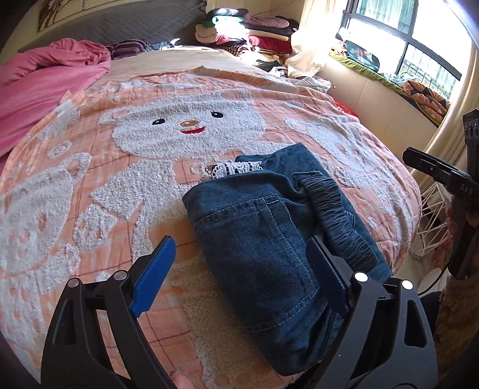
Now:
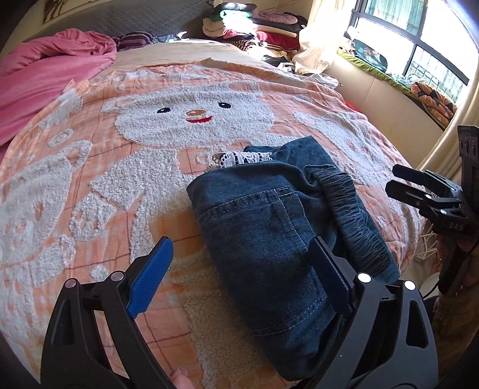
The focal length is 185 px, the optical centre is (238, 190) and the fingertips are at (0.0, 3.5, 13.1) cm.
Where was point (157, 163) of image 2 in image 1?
[154, 174]
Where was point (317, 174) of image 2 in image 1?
[303, 181]
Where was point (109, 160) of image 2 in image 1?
[108, 172]
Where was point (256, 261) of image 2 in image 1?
[246, 264]
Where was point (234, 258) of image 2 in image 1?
[226, 261]
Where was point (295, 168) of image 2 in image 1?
[282, 176]
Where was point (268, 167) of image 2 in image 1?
[257, 176]
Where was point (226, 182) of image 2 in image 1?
[218, 191]
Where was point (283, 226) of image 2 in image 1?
[271, 231]
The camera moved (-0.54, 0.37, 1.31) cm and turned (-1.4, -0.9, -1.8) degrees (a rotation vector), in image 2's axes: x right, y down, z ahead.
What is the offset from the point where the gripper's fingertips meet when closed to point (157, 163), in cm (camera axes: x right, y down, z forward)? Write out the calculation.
Same point in image 1: (154, 174)
Lens distortion: small
With the camera's turn undone = (154, 174) rotated by (1.4, 0.9, 1.8) degrees = (158, 167)
Parallax in y = 167 - 163 = 4 px, too small to triangulate
Estimated depth ≈ 20.8 cm
Right of the camera ≈ -9.9 cm
Down from the camera ≈ -3.3 cm
Offset = (right, down, depth) - fingertips = (-9.9, -3.3, 20.8) - (0.0, 3.5, 13.1) = (-9.9, -6.8, 7.7) cm
Between the fingers? no
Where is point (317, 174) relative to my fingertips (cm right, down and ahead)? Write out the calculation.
Same point in image 1: (303, 181)
Lens distortion: too large to triangulate
Estimated depth ≈ 15.6 cm
Right of the camera ≈ 7.1 cm
Down from the camera ≈ -1.5 cm
Offset = (right, down, depth) - fingertips = (7.1, -1.5, 15.6) - (0.0, 3.5, 13.1) = (7.1, -5.0, 2.5) cm
Between the fingers? no
